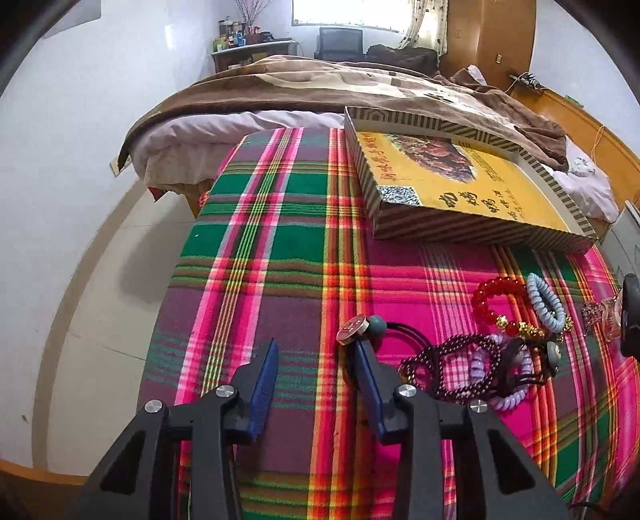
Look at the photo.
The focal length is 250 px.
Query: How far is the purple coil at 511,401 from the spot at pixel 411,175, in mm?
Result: ~221 mm
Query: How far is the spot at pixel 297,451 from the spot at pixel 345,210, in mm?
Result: ~173 mm
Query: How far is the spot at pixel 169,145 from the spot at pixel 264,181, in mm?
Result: ~428 mm
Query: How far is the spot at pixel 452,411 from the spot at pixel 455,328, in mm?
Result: ~81 mm
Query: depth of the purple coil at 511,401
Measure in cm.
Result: ~9.8 cm
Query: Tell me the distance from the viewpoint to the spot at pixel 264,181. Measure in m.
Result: ~0.221 m
